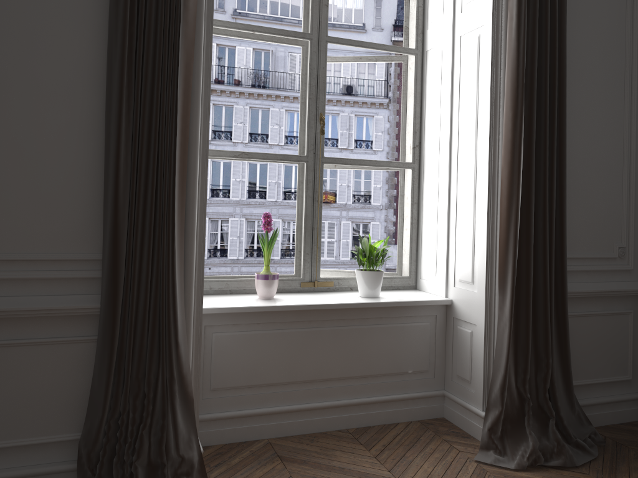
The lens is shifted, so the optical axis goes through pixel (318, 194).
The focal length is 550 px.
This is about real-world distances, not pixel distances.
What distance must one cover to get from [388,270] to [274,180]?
169cm

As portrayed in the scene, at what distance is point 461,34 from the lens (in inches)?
126

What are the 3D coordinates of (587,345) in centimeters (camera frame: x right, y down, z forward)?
(154, 87, 315)

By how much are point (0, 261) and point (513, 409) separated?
245 centimetres

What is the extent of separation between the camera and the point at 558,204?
9.65 ft

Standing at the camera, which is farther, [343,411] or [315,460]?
[343,411]

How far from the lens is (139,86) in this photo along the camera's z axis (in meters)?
2.23

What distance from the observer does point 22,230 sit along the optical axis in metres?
2.16

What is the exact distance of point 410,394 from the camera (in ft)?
10.3

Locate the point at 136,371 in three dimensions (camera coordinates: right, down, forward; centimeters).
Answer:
(-73, 70, 219)

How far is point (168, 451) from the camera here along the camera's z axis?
220 cm

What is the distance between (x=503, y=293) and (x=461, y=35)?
4.88ft

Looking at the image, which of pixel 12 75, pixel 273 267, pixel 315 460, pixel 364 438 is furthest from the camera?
pixel 273 267

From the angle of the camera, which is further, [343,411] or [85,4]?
[343,411]

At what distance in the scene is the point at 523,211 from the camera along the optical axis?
2.84 metres

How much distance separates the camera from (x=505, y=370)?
274 cm

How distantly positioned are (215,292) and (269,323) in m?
0.41

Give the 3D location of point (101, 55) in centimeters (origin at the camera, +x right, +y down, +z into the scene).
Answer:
(-89, -57, 227)

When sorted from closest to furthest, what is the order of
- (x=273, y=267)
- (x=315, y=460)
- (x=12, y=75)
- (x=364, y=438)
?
(x=12, y=75)
(x=315, y=460)
(x=364, y=438)
(x=273, y=267)

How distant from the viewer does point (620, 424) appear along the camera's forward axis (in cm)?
319

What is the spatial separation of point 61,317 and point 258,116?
4.17 metres

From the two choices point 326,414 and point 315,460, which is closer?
point 315,460

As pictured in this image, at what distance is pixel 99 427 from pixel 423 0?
3019 mm
